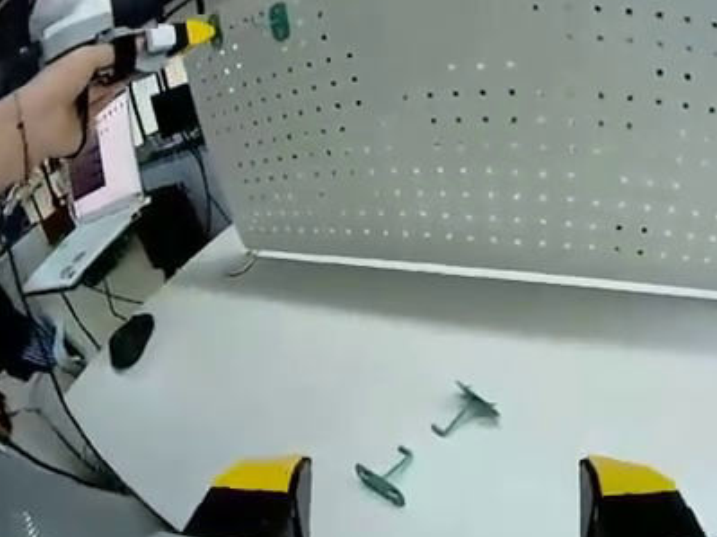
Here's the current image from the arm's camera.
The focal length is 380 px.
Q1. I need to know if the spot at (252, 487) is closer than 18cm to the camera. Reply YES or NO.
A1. YES

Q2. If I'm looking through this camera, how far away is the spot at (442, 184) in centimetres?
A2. About 37.1cm

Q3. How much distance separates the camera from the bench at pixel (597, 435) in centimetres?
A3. About 21.8cm

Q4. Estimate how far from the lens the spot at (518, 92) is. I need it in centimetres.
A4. About 28.0cm

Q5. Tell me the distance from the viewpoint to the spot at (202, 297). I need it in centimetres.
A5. About 54.1cm

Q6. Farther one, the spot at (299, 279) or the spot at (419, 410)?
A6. The spot at (299, 279)

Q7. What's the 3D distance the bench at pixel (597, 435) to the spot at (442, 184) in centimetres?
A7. About 27.4cm

